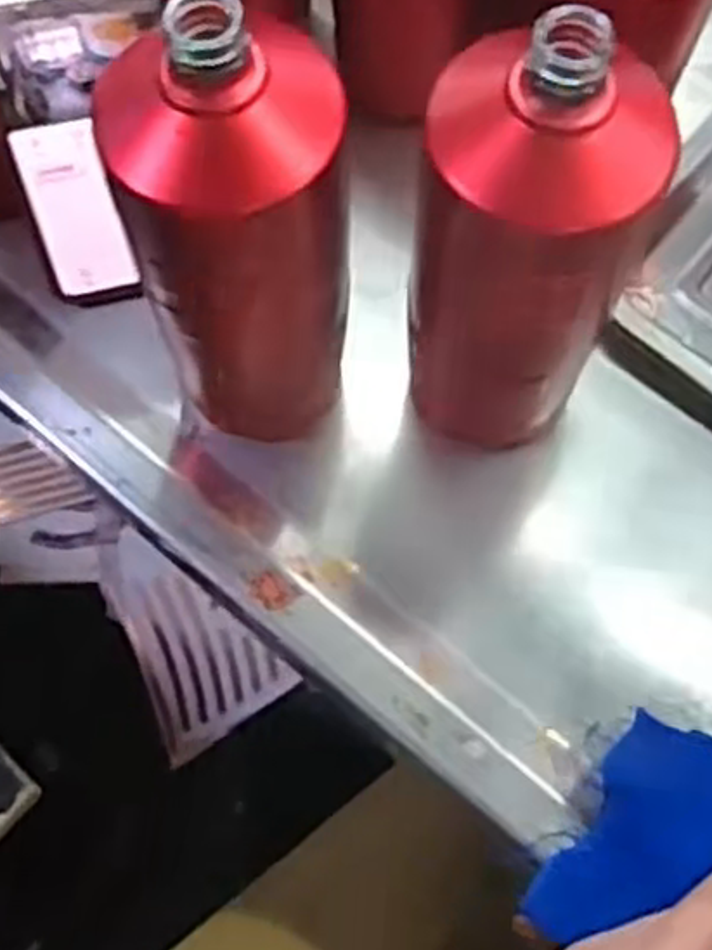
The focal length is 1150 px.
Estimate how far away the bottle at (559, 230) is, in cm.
43.4
